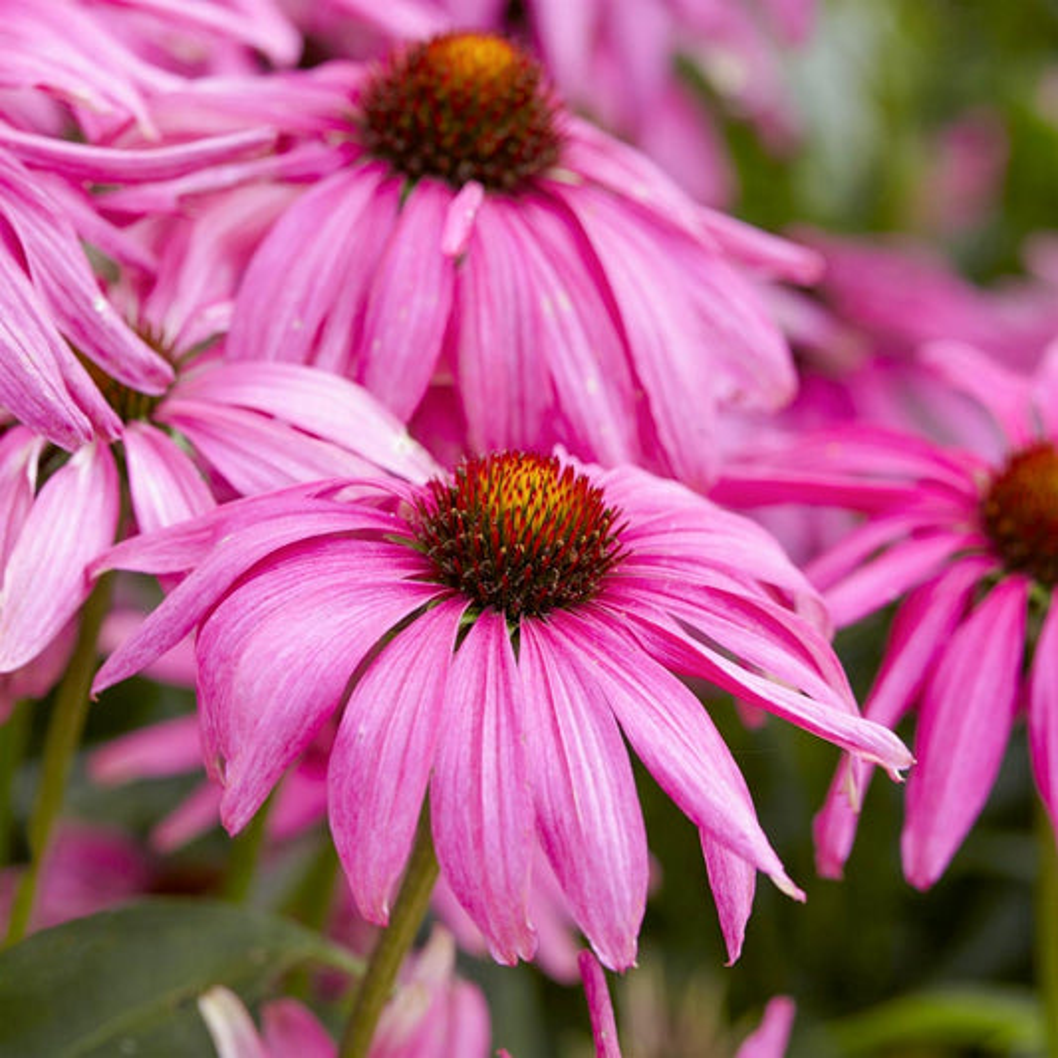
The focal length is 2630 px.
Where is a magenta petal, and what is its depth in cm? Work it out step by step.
Location: (487, 789)
Endpoints: (479, 618), (499, 959)
Size in the image = √((499 − 479)² + (959 − 618)²) = 342 px
Physical size ≈ 4.5 cm
Distance from the camera = focal length × physical size ÷ size in the image = 2630 × 4.5 ÷ 342 = 34.6 cm
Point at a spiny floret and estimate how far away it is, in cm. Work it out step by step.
Location: (519, 532)
Endpoints: (417, 517), (622, 552)
Size in the image = √((622 − 417)² + (552 − 517)²) = 208 px
Physical size ≈ 3.1 cm
Distance from the camera = focal length × physical size ÷ size in the image = 2630 × 3.1 ÷ 208 = 39.2 cm
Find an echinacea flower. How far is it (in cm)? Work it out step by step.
Location: (501, 673)
Endpoints: (102, 566), (906, 751)
Size in the image = √((906 − 102)² + (751 − 566)²) = 825 px
Physical size ≈ 11.3 cm
Distance from the camera = focal length × physical size ÷ size in the image = 2630 × 11.3 ÷ 825 = 36.0 cm
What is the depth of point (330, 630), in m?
0.358
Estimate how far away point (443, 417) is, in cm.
44.1
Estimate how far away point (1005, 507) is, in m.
0.456
